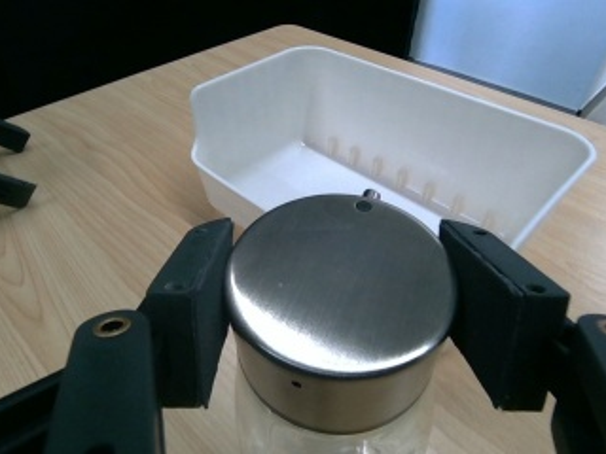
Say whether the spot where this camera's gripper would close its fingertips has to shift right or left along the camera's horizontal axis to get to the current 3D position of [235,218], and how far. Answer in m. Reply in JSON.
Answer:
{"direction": "left", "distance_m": 0.057}

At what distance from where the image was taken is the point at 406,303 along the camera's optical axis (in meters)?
0.07

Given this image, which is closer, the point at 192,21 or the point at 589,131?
the point at 589,131

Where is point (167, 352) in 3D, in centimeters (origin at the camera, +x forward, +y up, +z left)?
(7.0, -2.2, 2.3)

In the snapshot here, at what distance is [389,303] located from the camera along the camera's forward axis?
73 millimetres

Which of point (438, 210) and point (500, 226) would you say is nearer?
point (500, 226)

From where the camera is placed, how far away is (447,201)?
0.32 metres

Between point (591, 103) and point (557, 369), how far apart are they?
198.6cm

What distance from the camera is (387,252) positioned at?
0.08 metres

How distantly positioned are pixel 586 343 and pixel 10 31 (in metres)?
1.26

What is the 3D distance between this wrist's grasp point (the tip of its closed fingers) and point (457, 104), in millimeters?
213

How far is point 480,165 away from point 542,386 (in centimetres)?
24.0

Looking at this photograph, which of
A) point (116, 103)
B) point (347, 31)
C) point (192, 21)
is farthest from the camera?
point (347, 31)

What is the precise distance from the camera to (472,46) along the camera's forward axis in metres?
1.79

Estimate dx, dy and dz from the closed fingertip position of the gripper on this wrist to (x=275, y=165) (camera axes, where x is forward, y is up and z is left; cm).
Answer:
(25.6, 6.4, 3.2)

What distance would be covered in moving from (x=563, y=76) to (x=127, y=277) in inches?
72.12

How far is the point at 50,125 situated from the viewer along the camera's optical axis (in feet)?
1.43

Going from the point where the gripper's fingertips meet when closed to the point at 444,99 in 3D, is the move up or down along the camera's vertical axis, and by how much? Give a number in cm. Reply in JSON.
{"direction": "up", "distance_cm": 9.7}

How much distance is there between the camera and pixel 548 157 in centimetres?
25.3

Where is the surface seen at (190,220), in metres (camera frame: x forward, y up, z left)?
(0.322, 0.005, 0.089)

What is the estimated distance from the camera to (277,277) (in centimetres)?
7.8

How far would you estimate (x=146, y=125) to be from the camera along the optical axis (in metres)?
0.43

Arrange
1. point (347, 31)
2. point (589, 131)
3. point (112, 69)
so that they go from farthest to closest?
point (347, 31) → point (112, 69) → point (589, 131)

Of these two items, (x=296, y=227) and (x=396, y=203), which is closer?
(x=296, y=227)

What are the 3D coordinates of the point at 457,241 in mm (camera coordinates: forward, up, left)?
(88, -3, -33)

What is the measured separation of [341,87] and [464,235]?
27.7cm
